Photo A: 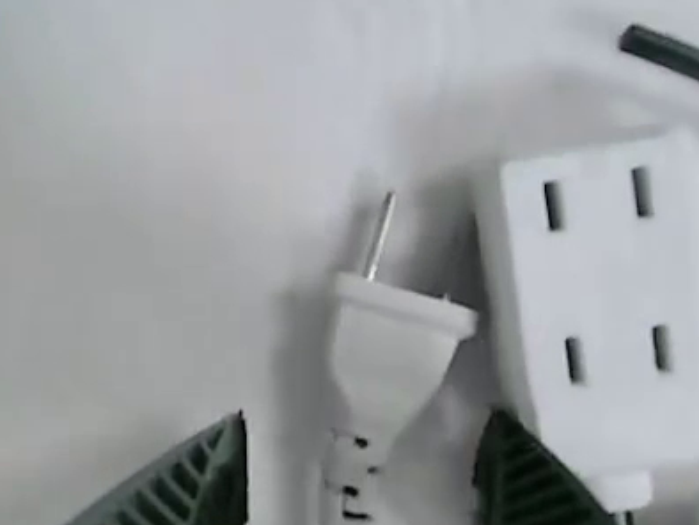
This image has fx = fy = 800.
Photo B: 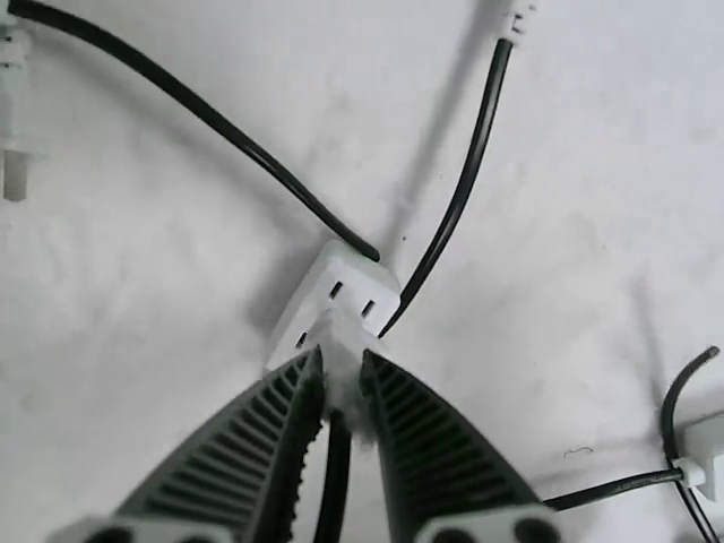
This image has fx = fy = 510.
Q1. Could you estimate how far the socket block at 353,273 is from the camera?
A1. 170 mm

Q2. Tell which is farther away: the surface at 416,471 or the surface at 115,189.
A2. the surface at 115,189

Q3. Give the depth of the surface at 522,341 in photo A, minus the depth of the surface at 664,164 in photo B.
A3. -36 mm

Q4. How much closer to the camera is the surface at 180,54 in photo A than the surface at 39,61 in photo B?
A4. 22 mm

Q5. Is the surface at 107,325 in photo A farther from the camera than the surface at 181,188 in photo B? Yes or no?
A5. no

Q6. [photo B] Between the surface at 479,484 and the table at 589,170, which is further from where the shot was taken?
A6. the table at 589,170

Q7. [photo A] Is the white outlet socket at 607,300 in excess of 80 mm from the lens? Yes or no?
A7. yes

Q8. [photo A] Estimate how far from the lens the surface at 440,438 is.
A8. 141 mm

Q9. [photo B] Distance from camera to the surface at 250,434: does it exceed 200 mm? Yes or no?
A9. no

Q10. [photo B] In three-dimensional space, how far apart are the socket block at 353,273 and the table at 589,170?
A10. 81 mm

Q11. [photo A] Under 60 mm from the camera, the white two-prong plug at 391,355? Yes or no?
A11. no

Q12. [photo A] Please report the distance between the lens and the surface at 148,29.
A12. 133 mm

